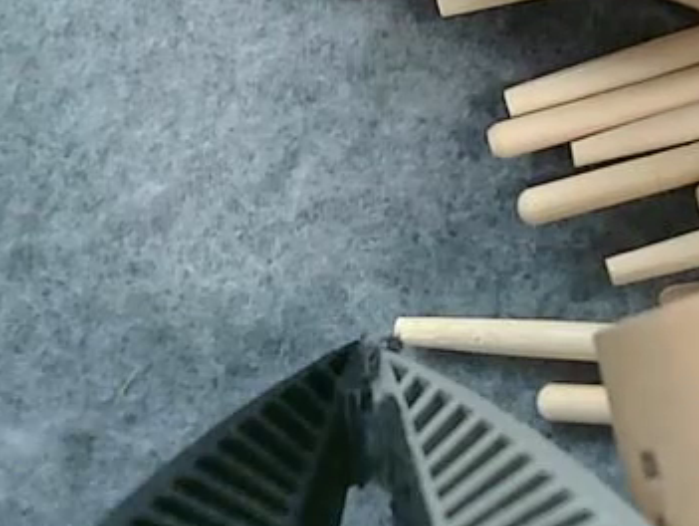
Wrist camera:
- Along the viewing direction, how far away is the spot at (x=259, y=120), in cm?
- 15.6 centimeters
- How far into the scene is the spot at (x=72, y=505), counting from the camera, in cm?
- 15.9 centimeters
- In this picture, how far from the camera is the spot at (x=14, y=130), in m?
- 0.171 meters
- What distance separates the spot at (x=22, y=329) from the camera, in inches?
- 6.5 inches
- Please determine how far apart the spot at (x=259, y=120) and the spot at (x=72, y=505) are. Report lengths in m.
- 0.072 meters
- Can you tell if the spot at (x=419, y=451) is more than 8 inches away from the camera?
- nope
